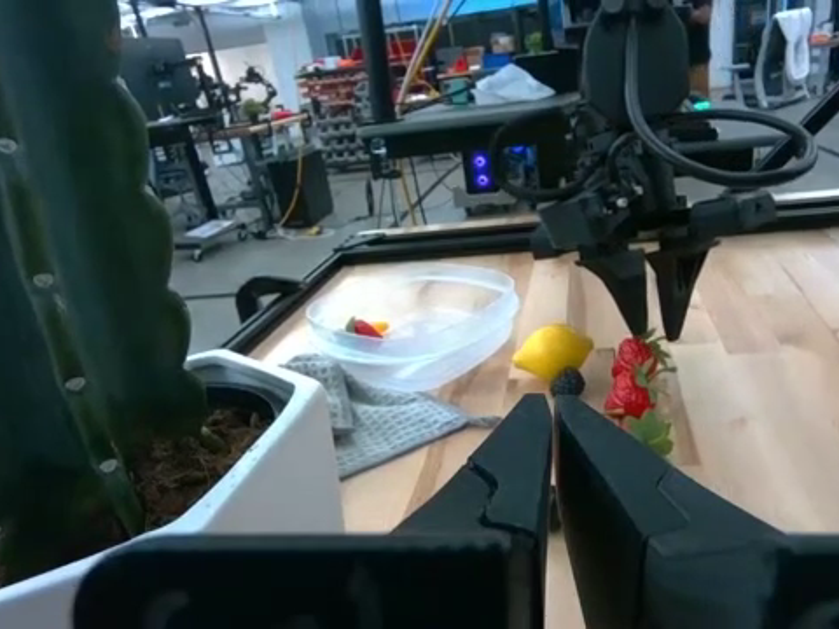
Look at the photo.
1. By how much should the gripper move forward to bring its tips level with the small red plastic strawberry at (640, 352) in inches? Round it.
9 inches.
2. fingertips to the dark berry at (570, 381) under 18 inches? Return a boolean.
True
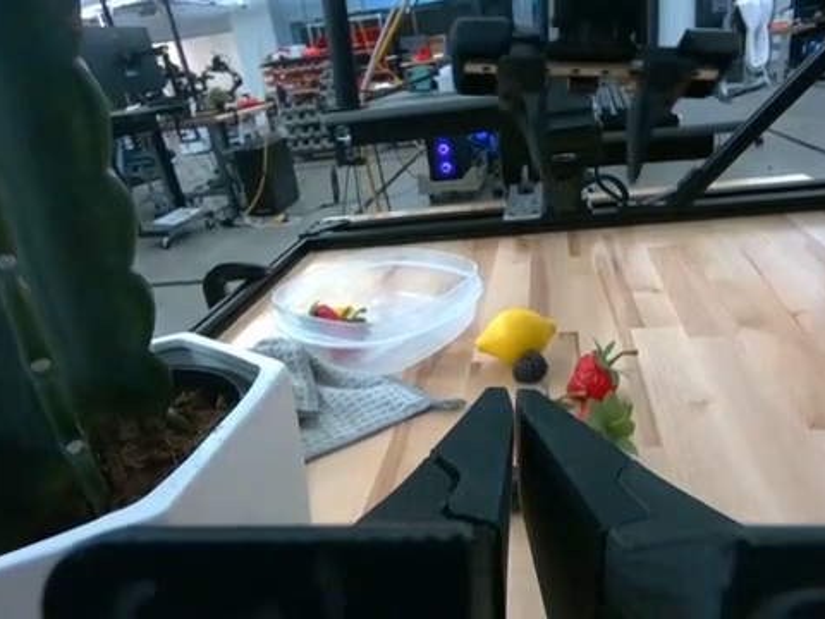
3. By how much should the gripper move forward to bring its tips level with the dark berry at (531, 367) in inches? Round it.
11 inches.
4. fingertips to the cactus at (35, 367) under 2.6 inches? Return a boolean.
False
